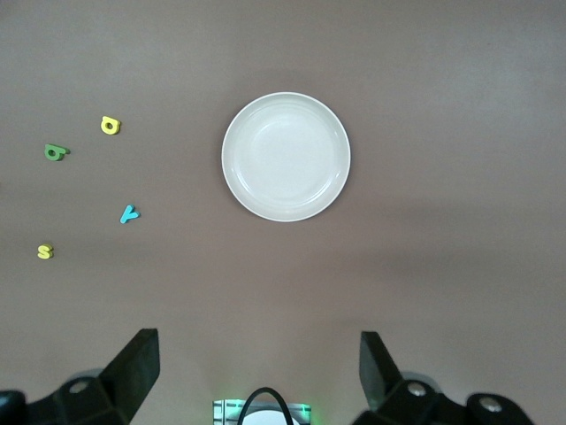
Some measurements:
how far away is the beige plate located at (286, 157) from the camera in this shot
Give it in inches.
approximately 21.4 in
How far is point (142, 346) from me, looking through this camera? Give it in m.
approximately 0.132 m
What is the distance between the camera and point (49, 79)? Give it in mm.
approximately 520 mm
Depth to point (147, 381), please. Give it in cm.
approximately 13.8 cm
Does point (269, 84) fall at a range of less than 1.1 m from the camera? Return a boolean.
true
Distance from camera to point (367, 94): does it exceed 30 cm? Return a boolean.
true
